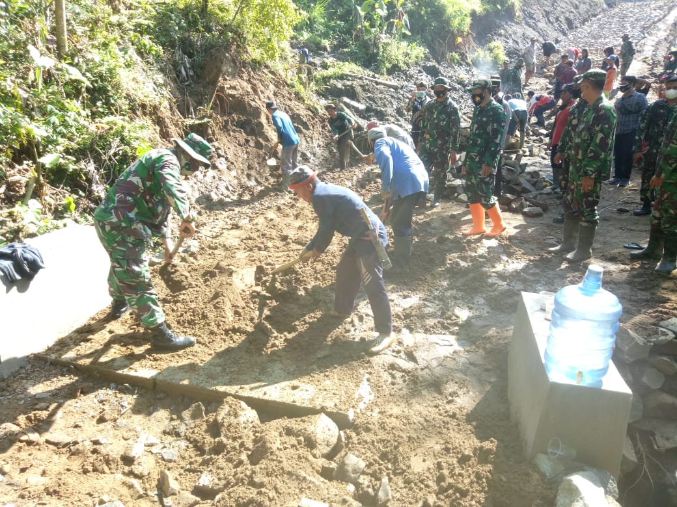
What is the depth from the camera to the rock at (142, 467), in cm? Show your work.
Opposite edges: (152, 455), (135, 477)
Actual span across the line of sight ≈ 18.6 cm
Span in pixels = sqrt((152 - 135)^2 + (477 - 455)^2) = 28 px
Focal length ≈ 450 px
Depth = focal length * actual span / span in pixels = 450 * 18.6 / 28 = 298.9 cm
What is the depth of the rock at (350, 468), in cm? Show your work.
Opposite edges: (356, 456), (342, 480)
Actual span across the line of sight ≈ 18.1 cm
Span in pixels = sqrt((356 - 342)^2 + (480 - 456)^2) = 28 px
Depth = focal length * actual span / span in pixels = 450 * 18.1 / 28 = 290.9 cm
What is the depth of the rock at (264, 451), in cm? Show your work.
Opposite edges: (249, 459), (279, 436)
Actual span across the line of sight ≈ 24.6 cm
Span in pixels = sqrt((279 - 249)^2 + (459 - 436)^2) = 38 px
Depth = focal length * actual span / span in pixels = 450 * 24.6 / 38 = 291.3 cm
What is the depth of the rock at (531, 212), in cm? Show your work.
Opposite edges: (521, 212), (543, 211)
Actual span across the line of sight ≈ 34.3 cm
Span in pixels = sqrt((543 - 521)^2 + (212 - 211)^2) = 22 px
Depth = focal length * actual span / span in pixels = 450 * 34.3 / 22 = 701.6 cm
